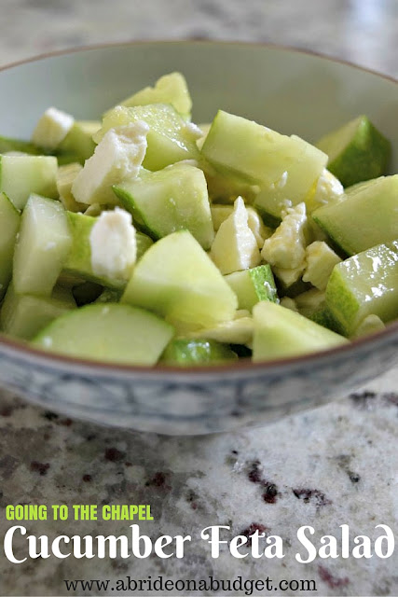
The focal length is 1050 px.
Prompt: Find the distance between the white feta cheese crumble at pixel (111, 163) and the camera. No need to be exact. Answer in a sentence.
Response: The range from the camera to the white feta cheese crumble at pixel (111, 163) is 296 millimeters.

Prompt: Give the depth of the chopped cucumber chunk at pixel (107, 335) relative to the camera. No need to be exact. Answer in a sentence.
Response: The distance from the camera to the chopped cucumber chunk at pixel (107, 335) is 267 millimeters.

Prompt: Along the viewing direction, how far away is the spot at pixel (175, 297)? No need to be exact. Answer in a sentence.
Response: The spot at pixel (175, 297) appears at a camera distance of 277 millimeters.

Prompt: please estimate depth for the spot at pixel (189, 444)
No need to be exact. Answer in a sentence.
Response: The camera's distance to the spot at pixel (189, 444) comes out to 313 millimeters.

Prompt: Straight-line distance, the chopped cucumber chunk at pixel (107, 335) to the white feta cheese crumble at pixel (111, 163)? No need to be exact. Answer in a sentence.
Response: The distance separating the chopped cucumber chunk at pixel (107, 335) and the white feta cheese crumble at pixel (111, 163) is roughly 56 millimeters.

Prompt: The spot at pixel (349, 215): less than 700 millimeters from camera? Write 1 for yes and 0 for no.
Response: 1

